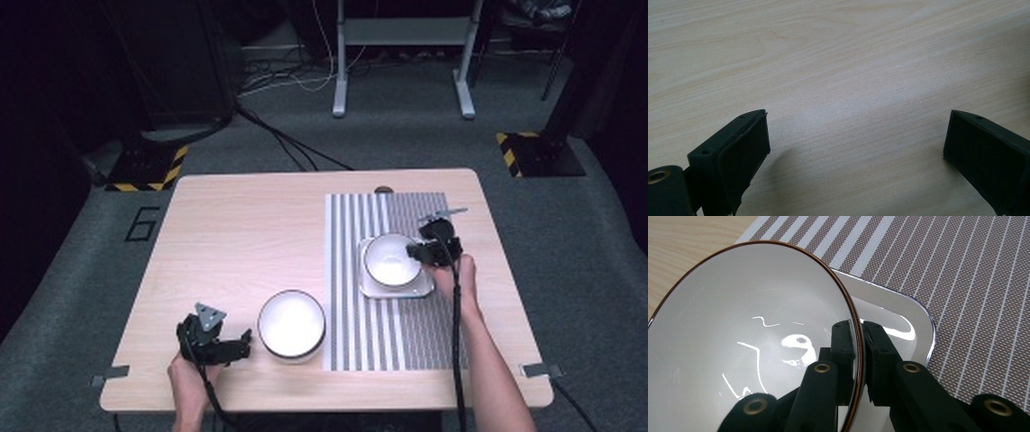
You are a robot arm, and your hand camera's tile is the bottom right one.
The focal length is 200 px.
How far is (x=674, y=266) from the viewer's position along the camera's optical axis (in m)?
0.22

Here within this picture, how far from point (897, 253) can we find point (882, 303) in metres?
0.06

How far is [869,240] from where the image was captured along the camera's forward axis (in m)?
0.20

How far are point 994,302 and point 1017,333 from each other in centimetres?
2.8

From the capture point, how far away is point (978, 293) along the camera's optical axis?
6.25 inches

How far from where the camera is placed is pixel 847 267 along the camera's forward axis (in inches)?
7.34

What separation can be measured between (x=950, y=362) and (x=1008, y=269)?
10.0 centimetres

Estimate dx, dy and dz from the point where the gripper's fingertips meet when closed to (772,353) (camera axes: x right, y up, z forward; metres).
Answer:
(-0.050, -0.012, 0.011)

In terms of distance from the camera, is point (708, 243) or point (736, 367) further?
point (708, 243)

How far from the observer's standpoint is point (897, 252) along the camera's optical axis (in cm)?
18.6

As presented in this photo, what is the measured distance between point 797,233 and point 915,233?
0.405ft

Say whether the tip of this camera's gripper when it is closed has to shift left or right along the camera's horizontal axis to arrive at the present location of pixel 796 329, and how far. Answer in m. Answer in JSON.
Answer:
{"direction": "left", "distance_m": 0.035}

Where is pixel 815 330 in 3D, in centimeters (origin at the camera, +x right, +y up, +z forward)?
(-1.4, -0.4, 11.6)

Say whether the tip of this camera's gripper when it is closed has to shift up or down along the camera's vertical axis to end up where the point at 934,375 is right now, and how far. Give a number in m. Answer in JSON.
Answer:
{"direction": "down", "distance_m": 0.030}

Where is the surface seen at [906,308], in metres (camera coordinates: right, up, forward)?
(0.052, 0.012, 0.149)

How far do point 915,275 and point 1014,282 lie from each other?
78mm

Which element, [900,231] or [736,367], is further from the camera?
[900,231]

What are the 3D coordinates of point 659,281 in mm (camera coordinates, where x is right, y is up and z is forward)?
(-193, 45, 210)

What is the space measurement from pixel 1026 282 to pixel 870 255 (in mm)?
128

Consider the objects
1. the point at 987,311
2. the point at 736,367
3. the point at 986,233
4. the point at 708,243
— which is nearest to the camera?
the point at 736,367

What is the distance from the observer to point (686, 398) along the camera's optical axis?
0.325 ft

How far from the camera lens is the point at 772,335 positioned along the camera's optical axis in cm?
12.3

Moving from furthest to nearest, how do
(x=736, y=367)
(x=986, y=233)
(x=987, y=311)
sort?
(x=986, y=233)
(x=987, y=311)
(x=736, y=367)

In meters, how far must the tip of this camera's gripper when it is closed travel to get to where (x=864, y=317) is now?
0.05

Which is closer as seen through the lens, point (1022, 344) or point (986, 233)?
point (1022, 344)

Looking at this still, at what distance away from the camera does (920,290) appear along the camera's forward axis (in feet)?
0.55

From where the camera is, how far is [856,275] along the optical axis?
0.18 m
